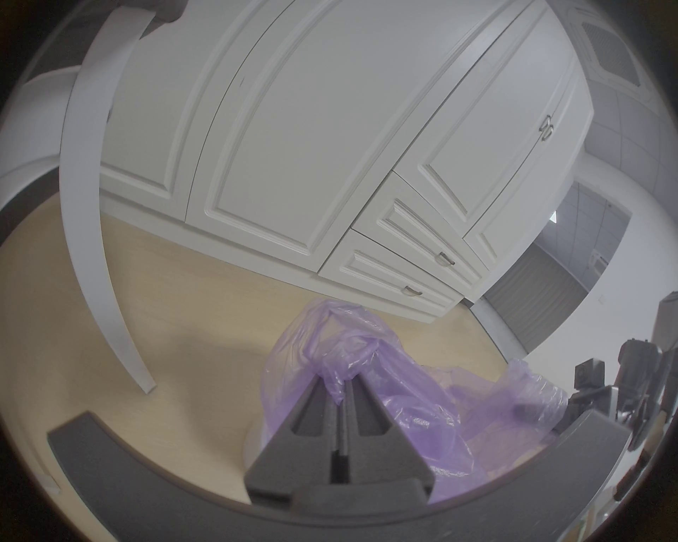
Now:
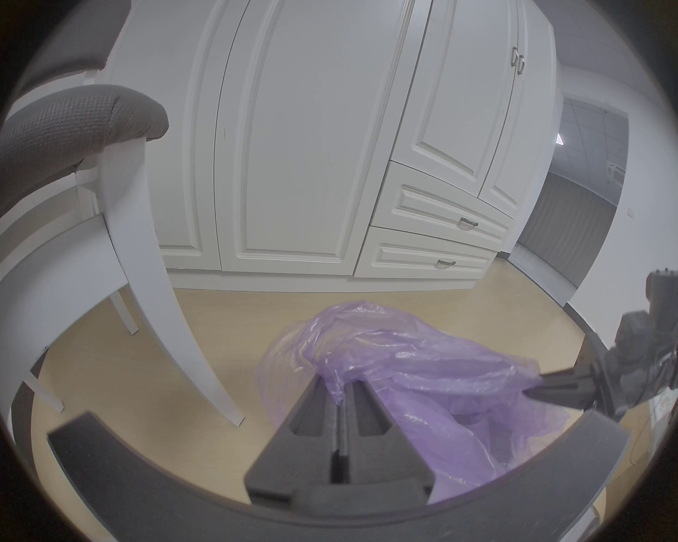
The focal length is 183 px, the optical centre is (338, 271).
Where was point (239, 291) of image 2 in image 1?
[196, 251]
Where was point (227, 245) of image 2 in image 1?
[199, 197]
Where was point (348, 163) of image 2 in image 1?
[350, 158]
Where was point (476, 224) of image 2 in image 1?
[452, 263]
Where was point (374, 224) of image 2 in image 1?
[355, 228]
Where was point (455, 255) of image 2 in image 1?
[424, 286]
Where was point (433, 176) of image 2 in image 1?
[427, 202]
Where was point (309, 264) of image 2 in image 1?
[276, 247]
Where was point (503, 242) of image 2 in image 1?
[472, 289]
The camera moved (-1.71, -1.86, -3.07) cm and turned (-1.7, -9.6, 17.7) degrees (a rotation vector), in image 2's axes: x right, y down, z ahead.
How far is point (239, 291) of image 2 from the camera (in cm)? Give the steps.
Same point in image 1: (196, 251)
Lens distortion: too large to triangulate
Depth ≈ 53.5 cm
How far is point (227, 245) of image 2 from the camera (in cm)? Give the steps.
Same point in image 1: (199, 197)
Lens distortion: too large to triangulate
Depth ≈ 43.0 cm
